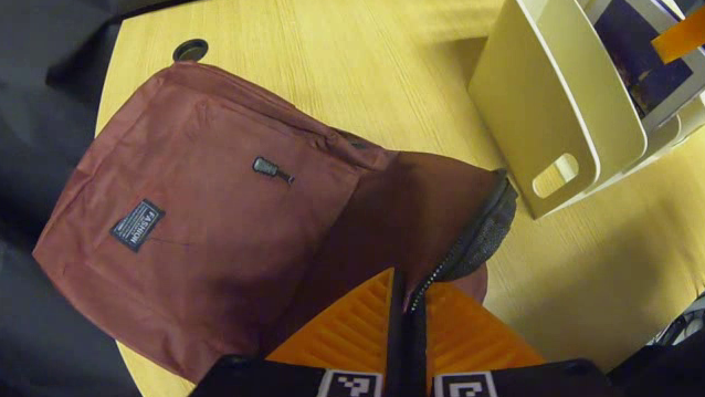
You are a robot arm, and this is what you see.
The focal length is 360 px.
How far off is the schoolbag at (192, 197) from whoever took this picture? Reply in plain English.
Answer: Depth: 30.2 cm.
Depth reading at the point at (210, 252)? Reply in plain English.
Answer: The point at (210, 252) sits about 29.3 cm away.
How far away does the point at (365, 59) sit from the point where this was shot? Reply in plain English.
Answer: Maybe 46.8 cm.
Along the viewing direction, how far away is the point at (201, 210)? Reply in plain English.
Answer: The point at (201, 210) sits about 30.1 cm away.
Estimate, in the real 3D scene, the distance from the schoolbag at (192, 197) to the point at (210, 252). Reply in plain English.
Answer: I get 5.8 cm.
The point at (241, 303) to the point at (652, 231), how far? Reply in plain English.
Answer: They're about 54.3 cm apart.
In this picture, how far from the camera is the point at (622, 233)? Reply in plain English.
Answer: Roughly 38.7 cm from the viewpoint.
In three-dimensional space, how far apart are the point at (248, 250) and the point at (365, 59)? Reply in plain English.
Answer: About 34.2 cm apart.
